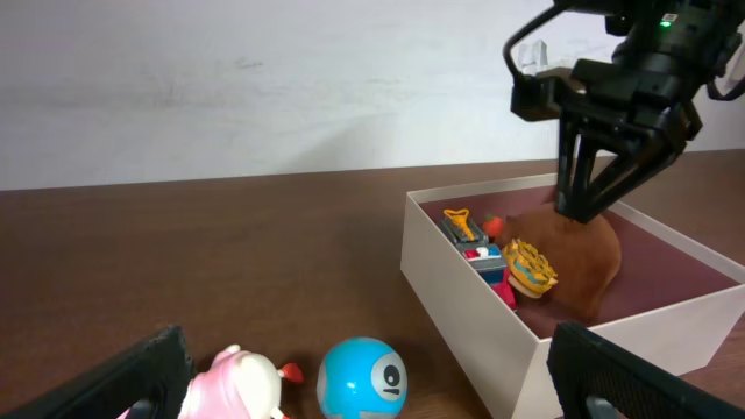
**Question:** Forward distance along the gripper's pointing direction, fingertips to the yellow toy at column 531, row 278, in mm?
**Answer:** 188 mm

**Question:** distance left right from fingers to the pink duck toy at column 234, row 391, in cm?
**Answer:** Left 8.3 cm

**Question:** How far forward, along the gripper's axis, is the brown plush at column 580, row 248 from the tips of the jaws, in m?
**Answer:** 0.210 m

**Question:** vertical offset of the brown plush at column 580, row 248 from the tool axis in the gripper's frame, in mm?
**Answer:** Down 102 mm

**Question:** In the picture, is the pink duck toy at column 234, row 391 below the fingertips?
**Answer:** Yes

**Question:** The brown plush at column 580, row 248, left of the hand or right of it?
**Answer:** Right

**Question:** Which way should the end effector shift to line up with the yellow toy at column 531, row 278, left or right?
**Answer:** Right

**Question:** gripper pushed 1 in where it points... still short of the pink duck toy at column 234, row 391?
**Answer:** Yes

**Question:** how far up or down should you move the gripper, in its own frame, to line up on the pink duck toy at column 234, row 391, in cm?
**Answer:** Down 12.6 cm

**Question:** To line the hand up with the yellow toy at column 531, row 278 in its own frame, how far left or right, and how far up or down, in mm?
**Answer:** Right 133 mm and down 118 mm

